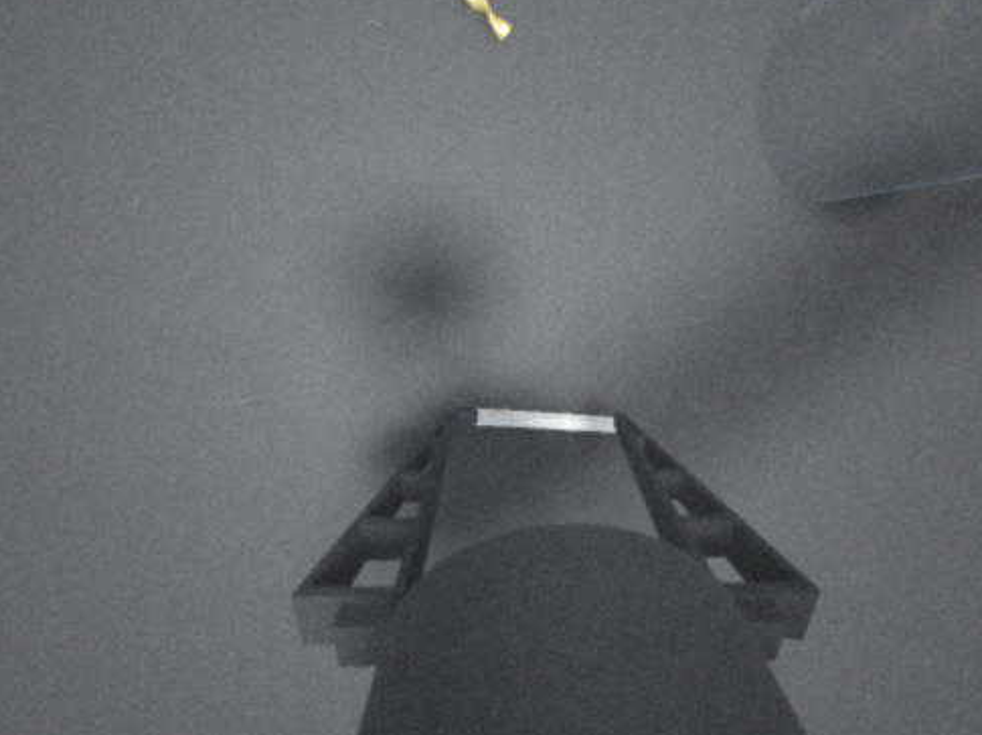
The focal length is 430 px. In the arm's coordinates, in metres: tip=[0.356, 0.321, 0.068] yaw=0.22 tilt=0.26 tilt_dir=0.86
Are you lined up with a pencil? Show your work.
Pencil: pixel (533, 420)
Where the gripper would land: (519, 400)
Offset right in the picture ≈ 0.005 m
Offset up in the picture ≈ -0.007 m
Picture right, in the arm's axes = (cos(yaw), sin(yaw)) = (cos(0.22), sin(0.22)) = (0.976, 0.218)
Picture up, in the arm's axes = (-sin(yaw), cos(yaw)) = (-0.218, 0.976)
Move = offset right × picture right + offset up × picture up = 0.005 × (0.976, 0.218) + (-0.007) × (-0.218, 0.976) = (0.006, -0.006) m
New position = tip + move = (0.356, 0.321) + (0.006, -0.006) = (0.362, 0.315) m
Length of the move = √(0.006² + (-0.006)²) = 0.008 m
Lined up (within 0.02 m)? 0.008 < 0.02, so yes
